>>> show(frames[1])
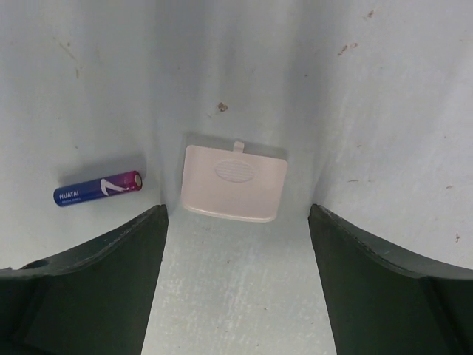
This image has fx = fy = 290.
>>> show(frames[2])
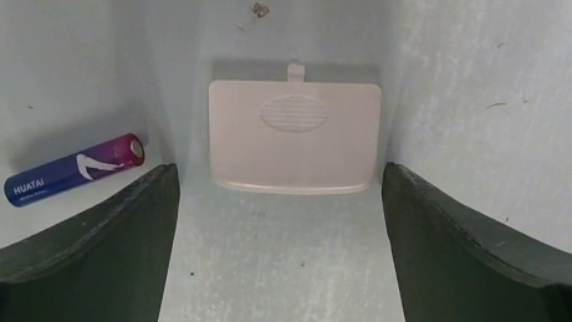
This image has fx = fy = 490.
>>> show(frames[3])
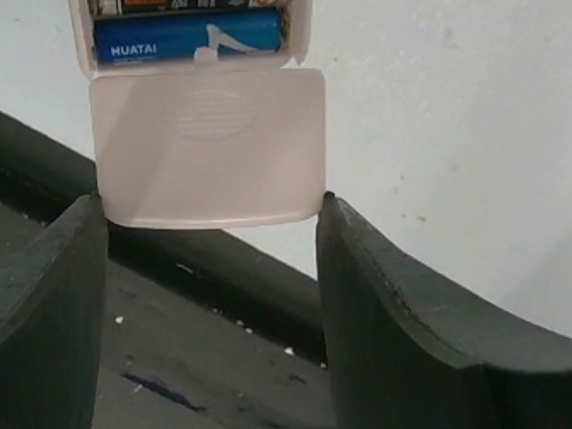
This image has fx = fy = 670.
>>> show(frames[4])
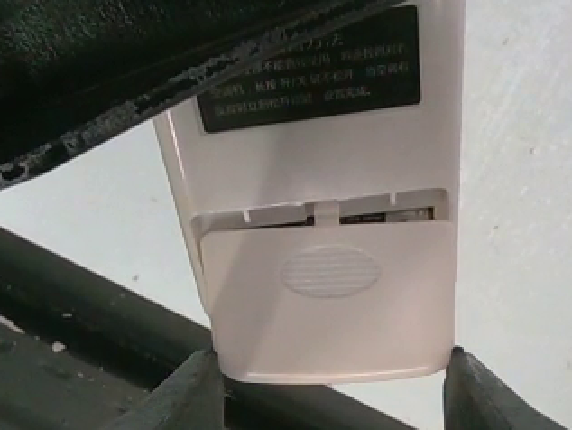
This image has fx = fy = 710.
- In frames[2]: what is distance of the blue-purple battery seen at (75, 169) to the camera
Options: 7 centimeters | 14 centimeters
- 14 centimeters
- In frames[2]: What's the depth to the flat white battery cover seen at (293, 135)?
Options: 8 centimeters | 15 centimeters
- 15 centimeters
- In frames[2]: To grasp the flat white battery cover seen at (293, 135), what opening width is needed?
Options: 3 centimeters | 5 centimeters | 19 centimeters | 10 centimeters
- 5 centimeters
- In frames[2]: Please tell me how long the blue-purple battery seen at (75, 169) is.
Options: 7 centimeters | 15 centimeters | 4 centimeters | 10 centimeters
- 4 centimeters
